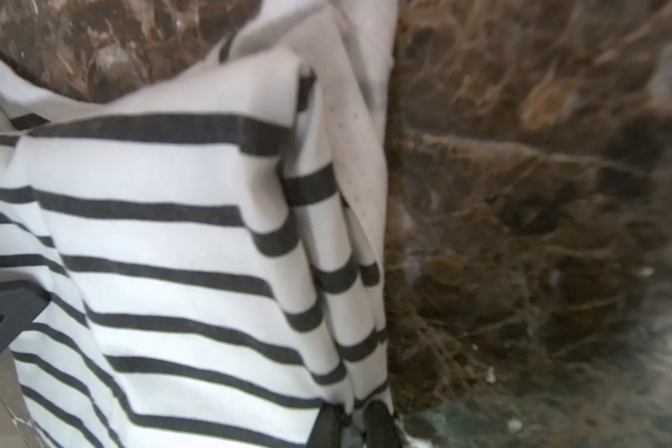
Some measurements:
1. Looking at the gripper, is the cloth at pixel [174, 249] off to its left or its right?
Left, that's it.
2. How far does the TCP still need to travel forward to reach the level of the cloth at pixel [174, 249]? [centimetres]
1.0 centimetres.
